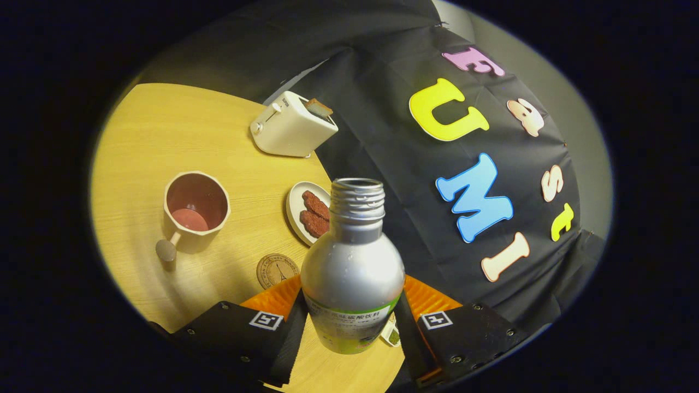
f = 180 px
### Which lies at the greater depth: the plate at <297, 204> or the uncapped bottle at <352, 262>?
The plate.

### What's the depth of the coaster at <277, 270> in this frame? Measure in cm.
27.6 centimeters.

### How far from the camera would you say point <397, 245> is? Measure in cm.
71.9 centimeters.

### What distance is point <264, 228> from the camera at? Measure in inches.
12.5 inches.

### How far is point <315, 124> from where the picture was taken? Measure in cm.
42.6 centimeters.

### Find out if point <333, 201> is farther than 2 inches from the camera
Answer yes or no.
Yes.

